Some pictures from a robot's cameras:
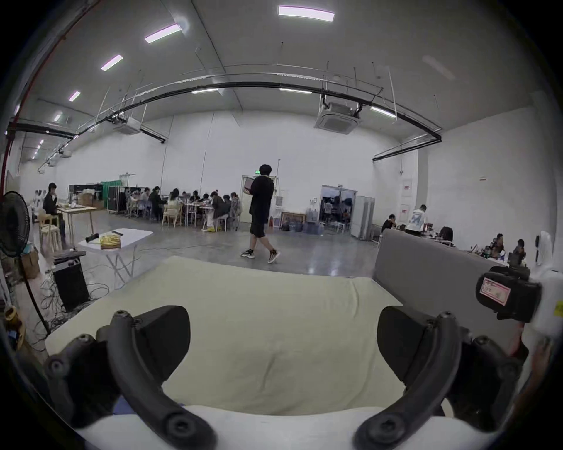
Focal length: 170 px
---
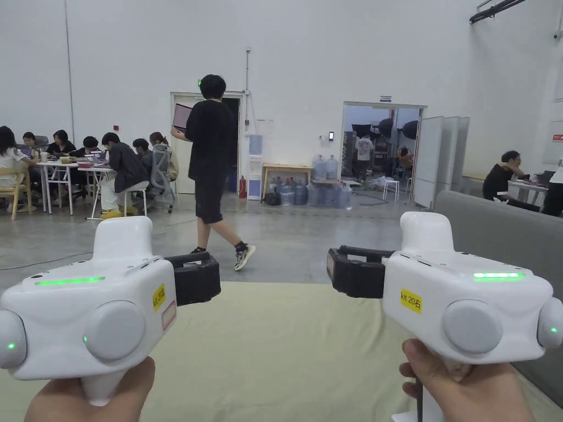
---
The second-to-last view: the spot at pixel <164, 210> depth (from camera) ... 4.49 meters
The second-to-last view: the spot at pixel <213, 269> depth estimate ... 1.29 meters
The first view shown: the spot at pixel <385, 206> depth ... 7.04 meters
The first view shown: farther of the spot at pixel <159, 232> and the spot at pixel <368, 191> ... The spot at pixel <368, 191>
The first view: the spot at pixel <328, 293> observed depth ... 1.12 meters
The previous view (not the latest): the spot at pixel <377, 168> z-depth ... 6.86 meters
